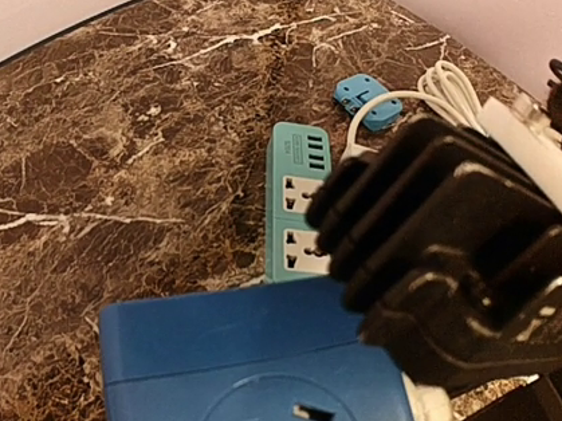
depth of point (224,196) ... 37.6 centimeters
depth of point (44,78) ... 41.2 centimeters
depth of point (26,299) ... 28.8 centimeters
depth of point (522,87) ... 67.1 centimeters
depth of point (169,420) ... 7.3 centimeters
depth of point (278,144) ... 37.9 centimeters
